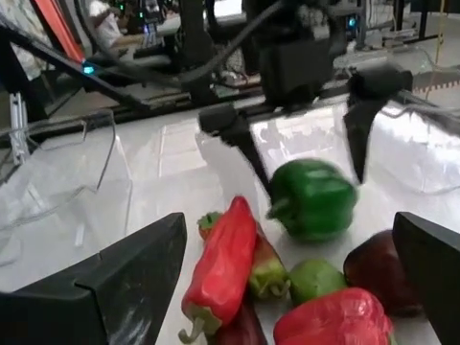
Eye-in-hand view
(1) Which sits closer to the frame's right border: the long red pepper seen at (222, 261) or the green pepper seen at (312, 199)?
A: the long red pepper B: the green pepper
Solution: B
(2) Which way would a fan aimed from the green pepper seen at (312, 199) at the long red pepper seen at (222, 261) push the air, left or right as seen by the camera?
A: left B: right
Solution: A
